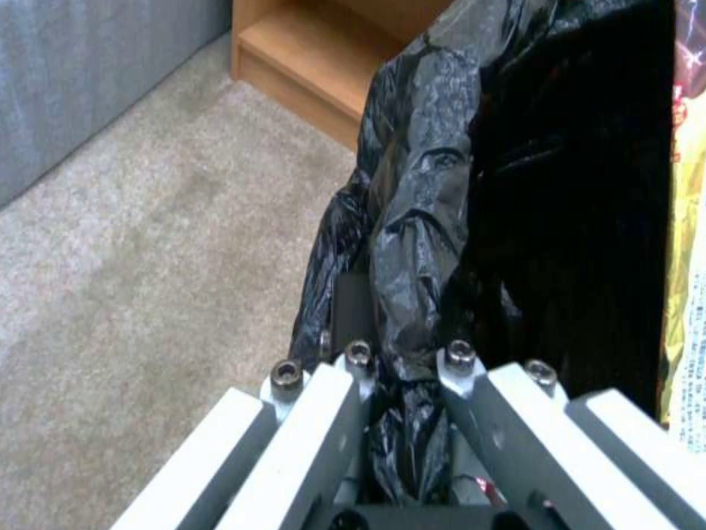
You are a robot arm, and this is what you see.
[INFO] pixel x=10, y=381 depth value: 34.6 centimetres
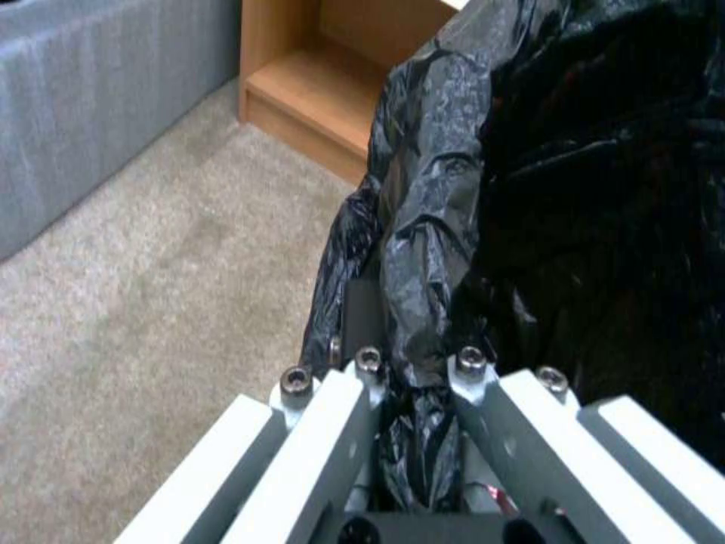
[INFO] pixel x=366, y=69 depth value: 81.3 centimetres
